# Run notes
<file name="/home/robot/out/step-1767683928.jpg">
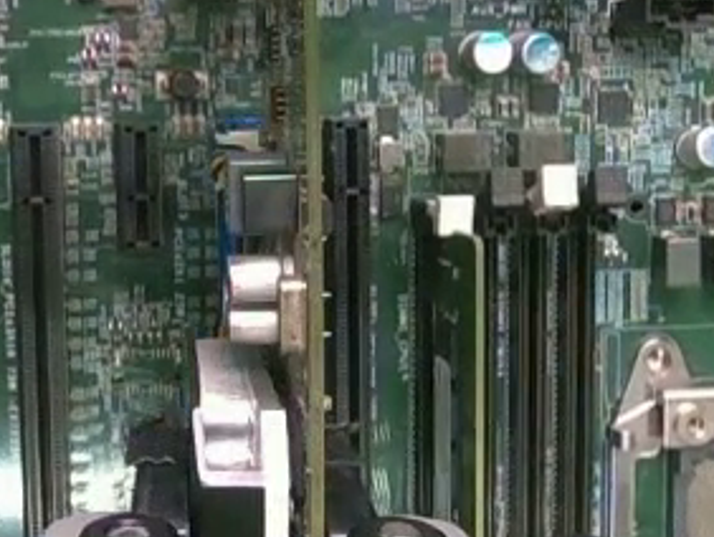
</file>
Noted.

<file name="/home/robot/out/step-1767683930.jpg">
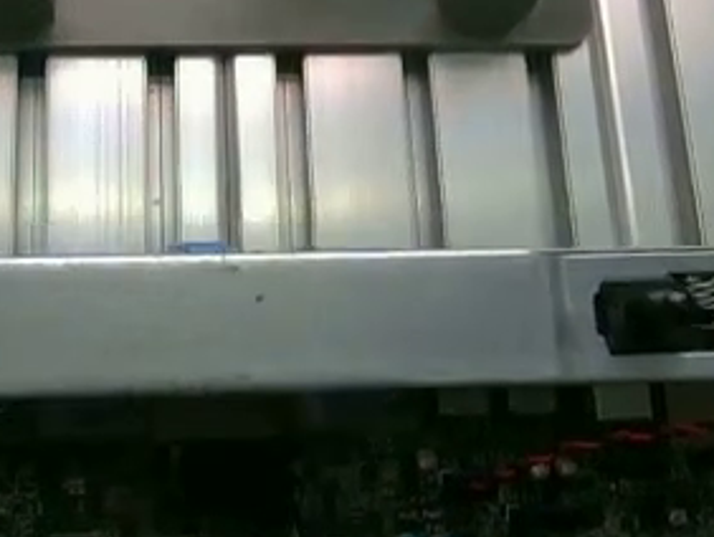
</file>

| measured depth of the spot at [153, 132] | 30 centimeters |
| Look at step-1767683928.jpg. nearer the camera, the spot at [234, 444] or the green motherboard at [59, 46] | The spot at [234, 444] |
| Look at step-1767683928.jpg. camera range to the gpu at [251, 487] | 12 centimeters |
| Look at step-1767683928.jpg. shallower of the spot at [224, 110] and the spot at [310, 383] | The spot at [310, 383] |
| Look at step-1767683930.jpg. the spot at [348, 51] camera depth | 31 centimeters |
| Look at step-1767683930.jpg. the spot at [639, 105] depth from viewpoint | 33 centimeters |
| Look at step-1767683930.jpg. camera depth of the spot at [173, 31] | 30 centimeters |
